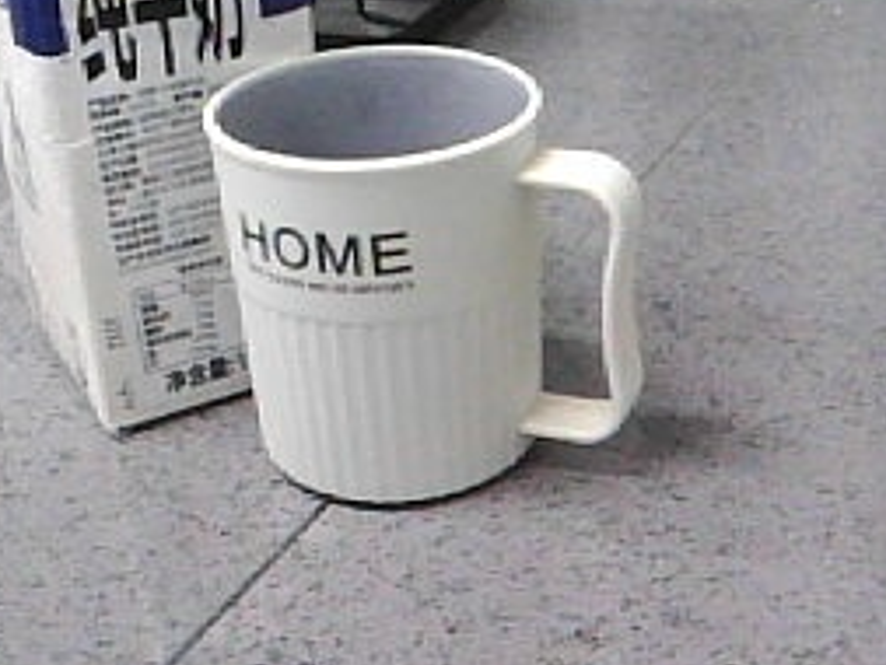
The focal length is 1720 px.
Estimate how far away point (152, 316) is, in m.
0.464
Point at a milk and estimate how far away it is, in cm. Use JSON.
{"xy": [131, 1], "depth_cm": 41.9}
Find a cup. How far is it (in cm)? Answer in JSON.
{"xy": [393, 271], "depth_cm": 40.4}
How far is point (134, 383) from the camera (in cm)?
47.2
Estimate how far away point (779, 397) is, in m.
0.480
